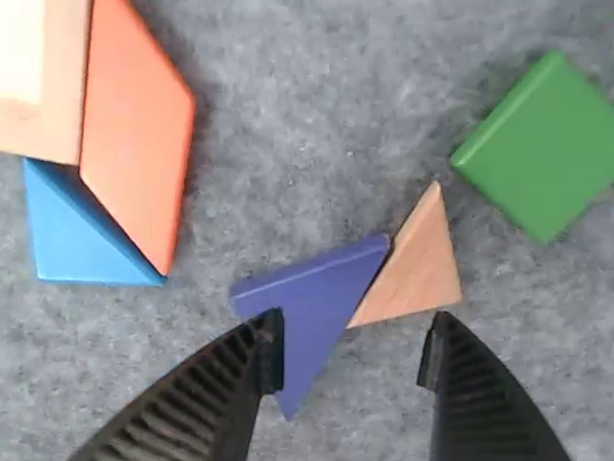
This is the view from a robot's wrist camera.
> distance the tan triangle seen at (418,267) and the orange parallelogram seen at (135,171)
Roughly 80 mm
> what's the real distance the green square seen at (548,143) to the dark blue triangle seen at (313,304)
Roughly 75 mm
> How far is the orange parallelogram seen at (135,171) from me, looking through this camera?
Roughly 137 mm
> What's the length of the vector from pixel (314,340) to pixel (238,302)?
Roughly 26 mm
